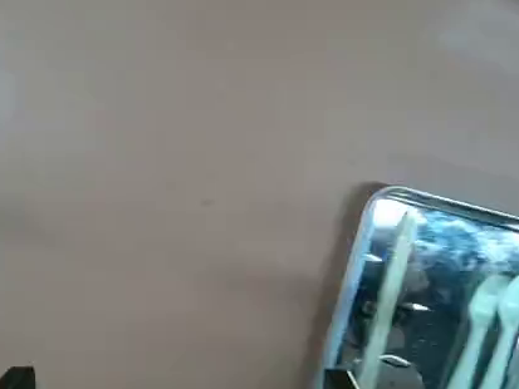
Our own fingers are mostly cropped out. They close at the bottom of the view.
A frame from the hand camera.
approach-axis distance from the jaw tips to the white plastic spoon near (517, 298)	0.315 m
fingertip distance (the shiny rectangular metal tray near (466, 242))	0.407 m
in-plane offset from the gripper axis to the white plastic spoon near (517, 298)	Right: 0.304 m / down: 0.068 m
